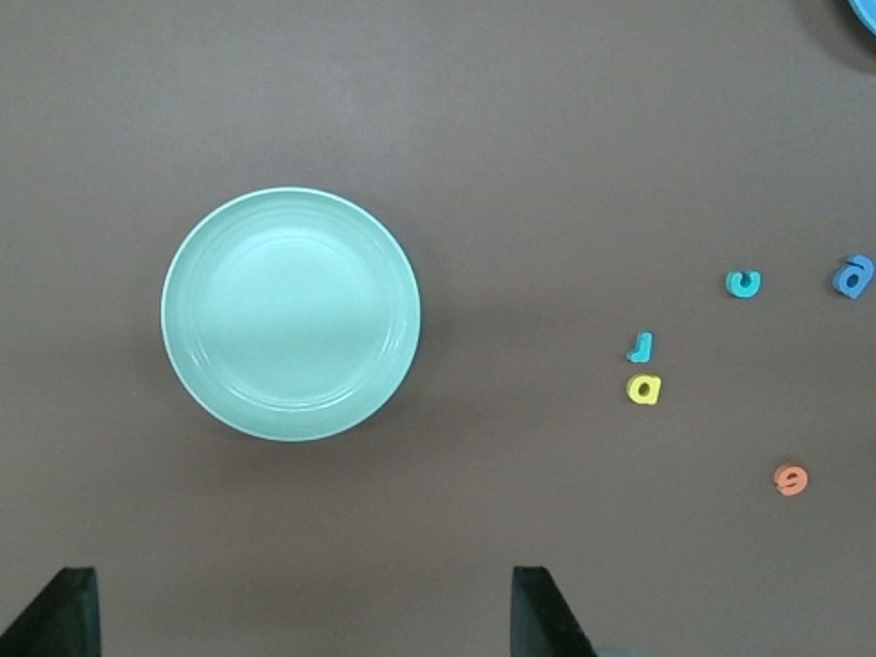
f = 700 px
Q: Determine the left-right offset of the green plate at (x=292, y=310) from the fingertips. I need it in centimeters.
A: 3.7cm to the left.
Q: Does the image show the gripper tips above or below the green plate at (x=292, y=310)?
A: Below.
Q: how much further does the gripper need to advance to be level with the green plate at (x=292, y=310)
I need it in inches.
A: Approx. 15.6in.
